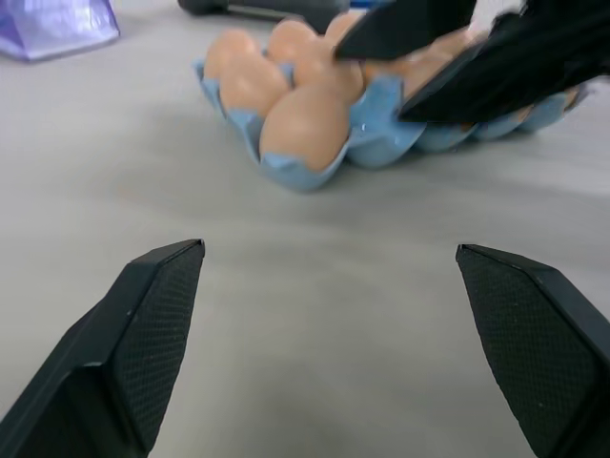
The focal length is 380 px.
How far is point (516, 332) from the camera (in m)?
0.076
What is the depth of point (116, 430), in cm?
6.2
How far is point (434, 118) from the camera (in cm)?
15.7
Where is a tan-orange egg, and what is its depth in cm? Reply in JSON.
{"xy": [306, 128], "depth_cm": 17.8}
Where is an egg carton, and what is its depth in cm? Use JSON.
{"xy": [379, 140], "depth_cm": 18.6}
